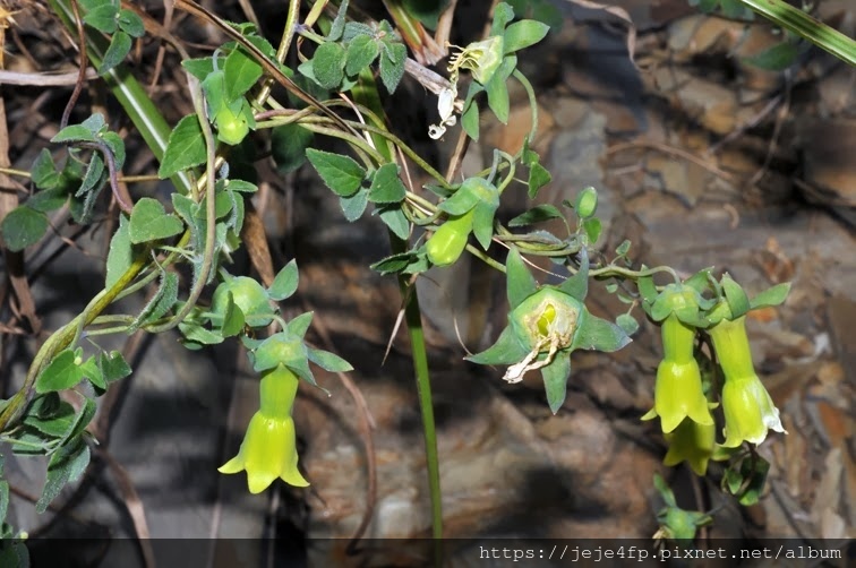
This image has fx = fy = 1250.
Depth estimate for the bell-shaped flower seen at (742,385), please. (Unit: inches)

approx. 9.5 inches

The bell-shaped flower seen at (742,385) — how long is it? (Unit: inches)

approx. 1.1 inches

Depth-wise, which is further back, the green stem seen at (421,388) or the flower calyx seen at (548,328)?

the green stem

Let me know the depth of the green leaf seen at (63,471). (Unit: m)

approx. 0.219 metres

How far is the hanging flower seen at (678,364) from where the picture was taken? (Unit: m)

approx. 0.237 metres

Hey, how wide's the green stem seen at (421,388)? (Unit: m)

approx. 0.003 metres

